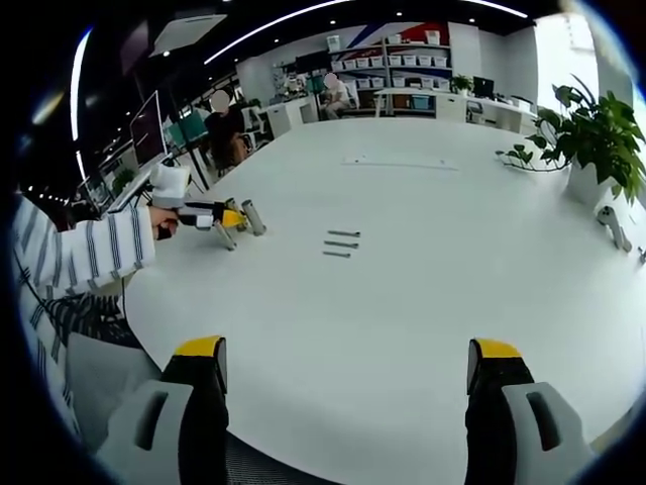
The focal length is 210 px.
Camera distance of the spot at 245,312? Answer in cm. The spot at 245,312 sits about 24.9 cm away.
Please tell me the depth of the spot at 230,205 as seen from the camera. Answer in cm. I'd say 34.9 cm.
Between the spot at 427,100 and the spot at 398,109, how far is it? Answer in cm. That's roughly 75.9 cm.
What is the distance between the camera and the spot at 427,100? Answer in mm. The depth is 3675 mm.
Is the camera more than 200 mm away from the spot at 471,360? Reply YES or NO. NO
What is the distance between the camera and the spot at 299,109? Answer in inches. It's roughly 124.2 in from the lens.
